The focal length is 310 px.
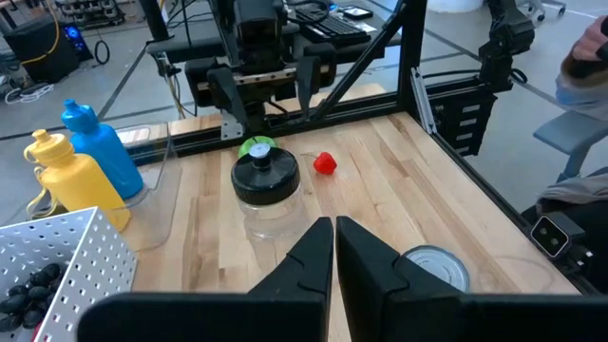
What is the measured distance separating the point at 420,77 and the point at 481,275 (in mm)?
439

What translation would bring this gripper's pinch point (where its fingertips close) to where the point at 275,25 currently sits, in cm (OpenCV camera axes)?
(-4.7, -19.2, 24.7)

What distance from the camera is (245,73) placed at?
0.388m

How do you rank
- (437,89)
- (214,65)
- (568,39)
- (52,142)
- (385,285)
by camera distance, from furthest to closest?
(568,39) > (437,89) > (52,142) > (214,65) > (385,285)

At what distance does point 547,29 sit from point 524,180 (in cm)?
262.2

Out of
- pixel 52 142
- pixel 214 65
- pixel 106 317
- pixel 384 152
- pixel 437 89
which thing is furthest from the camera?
pixel 437 89

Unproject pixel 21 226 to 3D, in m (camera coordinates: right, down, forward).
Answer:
(-0.377, 0.070, 0.402)

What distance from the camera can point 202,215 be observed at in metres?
0.548

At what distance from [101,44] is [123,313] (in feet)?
18.491

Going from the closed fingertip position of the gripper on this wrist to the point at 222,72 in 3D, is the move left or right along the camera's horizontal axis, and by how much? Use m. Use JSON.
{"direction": "left", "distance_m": 0.108}

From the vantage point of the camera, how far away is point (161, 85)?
3.307 m

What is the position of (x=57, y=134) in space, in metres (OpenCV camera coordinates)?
(-0.362, -0.057, 0.442)

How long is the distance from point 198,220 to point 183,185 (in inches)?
4.45

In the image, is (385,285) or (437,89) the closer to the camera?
(385,285)

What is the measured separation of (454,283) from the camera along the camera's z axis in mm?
370

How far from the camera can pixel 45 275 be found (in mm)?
406

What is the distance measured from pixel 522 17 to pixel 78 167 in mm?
909

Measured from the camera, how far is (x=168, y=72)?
1.029 m

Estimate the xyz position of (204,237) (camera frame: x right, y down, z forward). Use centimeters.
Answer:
(-16.9, 10.5, 50.9)

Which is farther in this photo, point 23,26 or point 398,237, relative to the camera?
point 23,26

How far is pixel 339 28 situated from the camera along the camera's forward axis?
96.0cm

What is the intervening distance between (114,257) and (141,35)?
5.663 meters

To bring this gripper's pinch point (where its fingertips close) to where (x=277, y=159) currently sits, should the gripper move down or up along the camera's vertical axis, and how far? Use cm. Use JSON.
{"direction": "up", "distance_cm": 3.3}

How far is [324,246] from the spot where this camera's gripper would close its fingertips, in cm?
3.0

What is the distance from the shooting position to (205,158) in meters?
0.683

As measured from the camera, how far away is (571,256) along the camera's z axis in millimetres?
383

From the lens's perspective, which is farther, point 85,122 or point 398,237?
point 85,122
